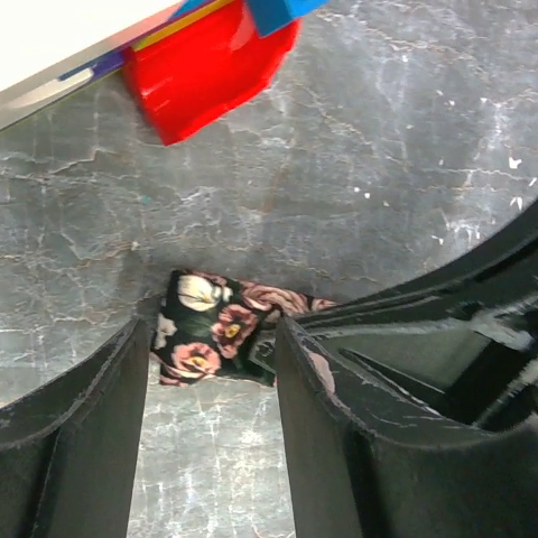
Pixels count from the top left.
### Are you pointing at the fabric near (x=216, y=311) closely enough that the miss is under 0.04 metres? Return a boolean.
true

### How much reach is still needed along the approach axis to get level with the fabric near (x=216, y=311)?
2.2 centimetres forward.

